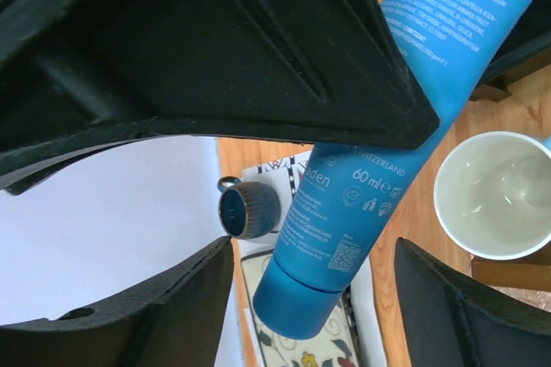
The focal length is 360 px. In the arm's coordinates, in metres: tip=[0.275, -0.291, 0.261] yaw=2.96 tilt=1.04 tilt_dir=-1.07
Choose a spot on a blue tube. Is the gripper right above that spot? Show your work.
Blue tube: at (449, 30)
Where the gripper would land: (505, 197)
Gap right in the image ≈ 0.057 m (measured in the arm's xy plane; from this camera angle, the point appears left of the landing spot)
Gap up in the image ≈ 0.071 m
Image right, in the arm's axes = (cos(yaw), sin(yaw)) = (cos(2.96), sin(2.96)) = (-0.984, 0.181)
Image up, in the arm's axes = (-sin(yaw), cos(yaw)) = (-0.181, -0.984)
Move = gap right · image right + gap up · image up = 0.057 · (-0.984, 0.181) + 0.071 · (-0.181, -0.984) = (-0.069, -0.060) m
Goal = tip + move = (0.275, -0.291) + (-0.069, -0.060) = (0.206, -0.351) m
Length of the move = √((-0.069)² + (-0.060)²) = 0.091 m
Lined up (within 0.02 m)? 0.091 ≥ 0.02, so no
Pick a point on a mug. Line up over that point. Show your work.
Mug: at (249, 203)
Where the gripper would land: (505, 197)
Gap right in the image ≈ -0.320 m
Gap up in the image ≈ -0.041 m
Image right, in the arm's axes = (cos(yaw), sin(yaw)) = (cos(2.96), sin(2.96)) = (-0.984, 0.181)
Image up, in the arm's axes = (-sin(yaw), cos(yaw)) = (-0.181, -0.984)
Move = gap right · image right + gap up · image up = -0.320 · (-0.984, 0.181) + (-0.041) · (-0.181, -0.984) = (0.322, -0.018) m
Goal = tip + move = (0.275, -0.291) + (0.322, -0.018) = (0.597, -0.309) m
Length of the move = √(0.322² + (-0.018)²) = 0.323 m
Lined up already (within 0.02 m)? 0.323 ≥ 0.02, so no
